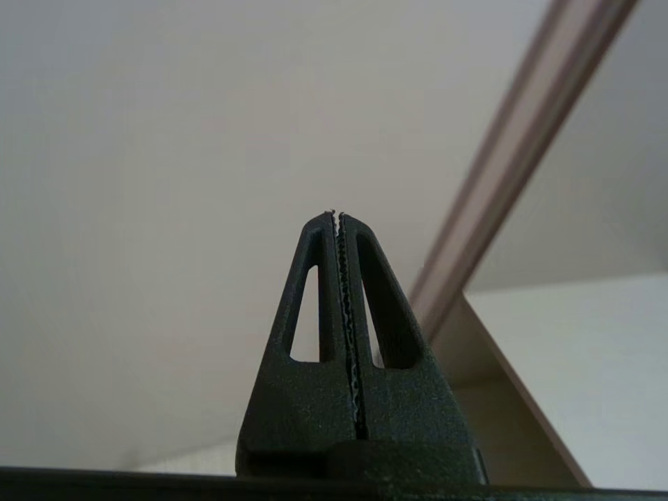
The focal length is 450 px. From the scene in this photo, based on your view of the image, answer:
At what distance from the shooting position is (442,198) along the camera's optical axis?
59.0 centimetres

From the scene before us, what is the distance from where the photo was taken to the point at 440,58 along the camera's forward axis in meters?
0.441

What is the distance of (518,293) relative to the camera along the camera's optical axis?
76.0 centimetres

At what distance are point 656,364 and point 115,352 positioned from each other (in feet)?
2.657

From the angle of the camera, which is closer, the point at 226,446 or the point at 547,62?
the point at 547,62

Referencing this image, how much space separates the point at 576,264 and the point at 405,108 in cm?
44.7

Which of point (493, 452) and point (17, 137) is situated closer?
point (17, 137)

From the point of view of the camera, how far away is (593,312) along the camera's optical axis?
78.6 cm

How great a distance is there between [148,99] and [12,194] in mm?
153

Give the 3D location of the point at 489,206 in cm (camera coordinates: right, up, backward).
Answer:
(20.3, 5.9, -60.9)

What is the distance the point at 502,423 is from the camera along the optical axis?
979 mm

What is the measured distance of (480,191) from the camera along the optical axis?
1.937 ft

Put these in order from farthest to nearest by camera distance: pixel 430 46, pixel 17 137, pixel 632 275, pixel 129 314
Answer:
pixel 632 275 > pixel 129 314 > pixel 430 46 > pixel 17 137

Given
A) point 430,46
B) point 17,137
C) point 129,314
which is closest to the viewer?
point 17,137

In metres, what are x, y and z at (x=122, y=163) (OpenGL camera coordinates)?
(-0.196, 0.080, -0.390)

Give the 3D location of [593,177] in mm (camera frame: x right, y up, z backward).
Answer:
(326, 93, -591)

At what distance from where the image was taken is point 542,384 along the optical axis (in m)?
0.668

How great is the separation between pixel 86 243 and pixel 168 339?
207 mm

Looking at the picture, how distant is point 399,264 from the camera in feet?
2.142

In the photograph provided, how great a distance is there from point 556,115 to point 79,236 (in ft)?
1.745

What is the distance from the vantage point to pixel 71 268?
0.446 metres

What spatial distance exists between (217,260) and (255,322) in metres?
0.152

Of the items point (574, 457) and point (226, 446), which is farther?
point (226, 446)
